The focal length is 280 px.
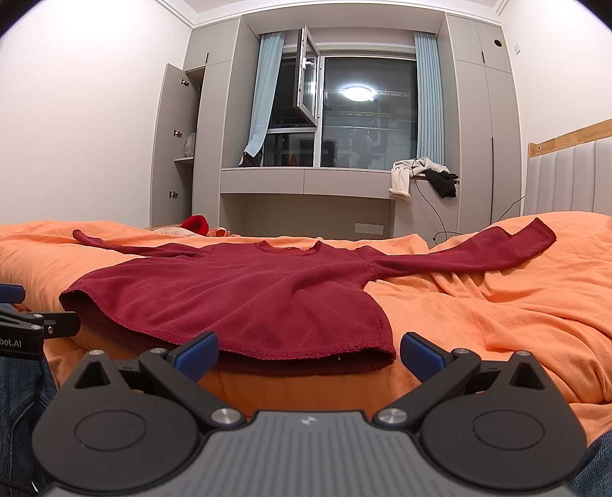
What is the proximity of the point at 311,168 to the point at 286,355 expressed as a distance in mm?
1955

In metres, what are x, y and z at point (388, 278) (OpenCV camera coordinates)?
(0.145, 0.021, 0.523)

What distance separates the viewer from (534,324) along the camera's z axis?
0.27 m

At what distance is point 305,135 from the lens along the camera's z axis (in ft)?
8.76

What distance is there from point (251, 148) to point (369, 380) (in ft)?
7.81

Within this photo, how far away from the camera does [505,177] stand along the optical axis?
1688 millimetres

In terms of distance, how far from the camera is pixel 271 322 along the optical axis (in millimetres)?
249

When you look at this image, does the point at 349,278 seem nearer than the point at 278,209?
Yes

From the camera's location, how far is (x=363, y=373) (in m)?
0.21

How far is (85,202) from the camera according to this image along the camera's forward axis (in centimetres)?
144.1

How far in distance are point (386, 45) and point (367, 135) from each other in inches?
40.88

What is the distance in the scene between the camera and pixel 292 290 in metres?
0.31

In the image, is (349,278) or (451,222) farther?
(451,222)

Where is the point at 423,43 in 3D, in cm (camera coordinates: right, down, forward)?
(109.3, -219.3, 196.7)

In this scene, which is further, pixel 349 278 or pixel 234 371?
pixel 349 278

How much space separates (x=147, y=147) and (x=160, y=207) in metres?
0.54

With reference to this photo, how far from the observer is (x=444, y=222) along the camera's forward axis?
6.072 ft

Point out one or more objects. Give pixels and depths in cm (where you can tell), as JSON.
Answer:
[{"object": "open wardrobe door", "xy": [172, 145], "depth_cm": 216.8}, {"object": "padded headboard", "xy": [566, 179]}, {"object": "duvet", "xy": [497, 306], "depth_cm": 33.7}]
